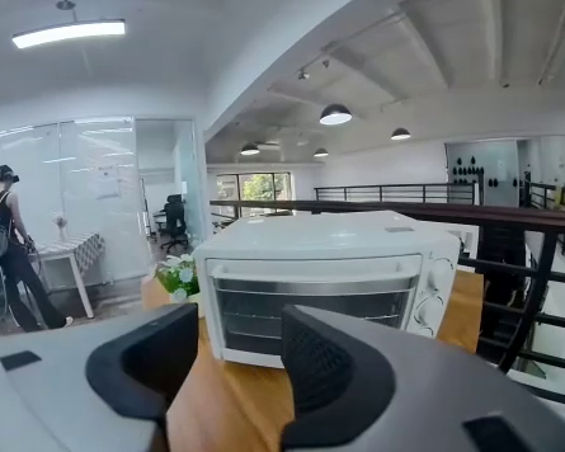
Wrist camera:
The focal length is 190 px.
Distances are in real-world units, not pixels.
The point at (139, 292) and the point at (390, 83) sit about 6.3m from each other.
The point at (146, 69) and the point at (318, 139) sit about 5.3m from each other.
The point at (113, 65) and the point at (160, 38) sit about 0.8m from each other.
